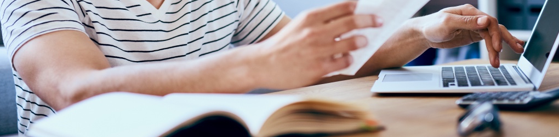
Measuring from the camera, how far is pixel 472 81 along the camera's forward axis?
0.84m

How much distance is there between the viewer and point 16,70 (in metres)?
0.85

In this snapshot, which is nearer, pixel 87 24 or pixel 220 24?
pixel 87 24

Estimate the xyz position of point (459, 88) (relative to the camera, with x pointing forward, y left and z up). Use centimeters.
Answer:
(79, -25, -3)

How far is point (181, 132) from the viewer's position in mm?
487

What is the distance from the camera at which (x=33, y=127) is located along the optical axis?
0.57 meters

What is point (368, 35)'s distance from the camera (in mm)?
599

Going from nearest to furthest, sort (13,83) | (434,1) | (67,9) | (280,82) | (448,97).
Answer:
(280,82), (448,97), (67,9), (13,83), (434,1)

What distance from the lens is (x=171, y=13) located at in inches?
44.3

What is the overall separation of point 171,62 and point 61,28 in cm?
26

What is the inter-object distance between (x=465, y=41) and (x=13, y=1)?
785mm

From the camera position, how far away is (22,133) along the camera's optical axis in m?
1.08

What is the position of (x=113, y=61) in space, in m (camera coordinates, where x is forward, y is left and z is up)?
(1.04, 0.31, 0.01)

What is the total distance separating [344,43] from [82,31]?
1.57ft

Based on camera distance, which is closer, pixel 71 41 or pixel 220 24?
pixel 71 41

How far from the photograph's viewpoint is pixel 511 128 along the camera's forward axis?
558mm

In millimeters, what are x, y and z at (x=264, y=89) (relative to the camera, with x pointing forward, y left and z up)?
(1465, 40, -57)

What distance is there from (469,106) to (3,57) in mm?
1282

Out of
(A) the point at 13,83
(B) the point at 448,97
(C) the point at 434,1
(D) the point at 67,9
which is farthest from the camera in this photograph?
(C) the point at 434,1

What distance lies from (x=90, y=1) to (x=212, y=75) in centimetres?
49

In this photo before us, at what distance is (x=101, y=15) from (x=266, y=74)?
0.55 meters

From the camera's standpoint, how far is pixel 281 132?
52 cm

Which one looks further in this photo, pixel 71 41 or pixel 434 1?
pixel 434 1
